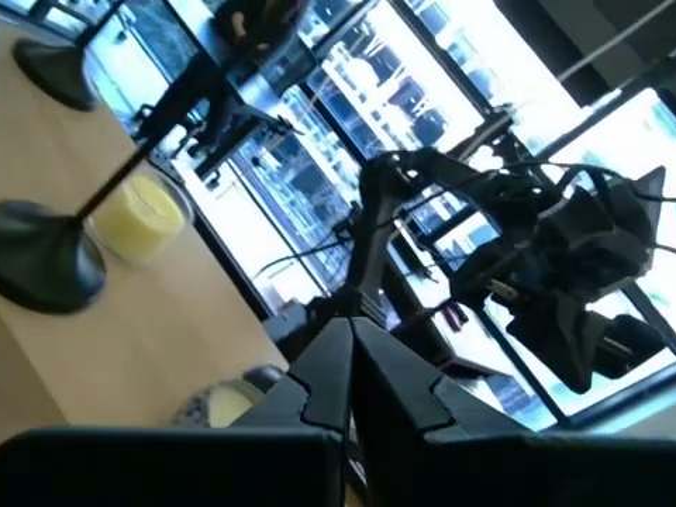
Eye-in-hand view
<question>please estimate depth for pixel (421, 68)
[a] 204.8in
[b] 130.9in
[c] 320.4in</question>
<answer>b</answer>
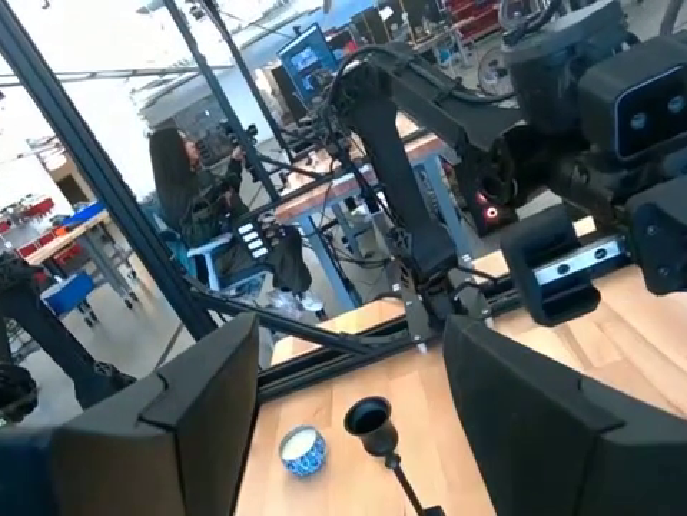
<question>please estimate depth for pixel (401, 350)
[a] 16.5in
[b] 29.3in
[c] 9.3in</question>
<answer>b</answer>
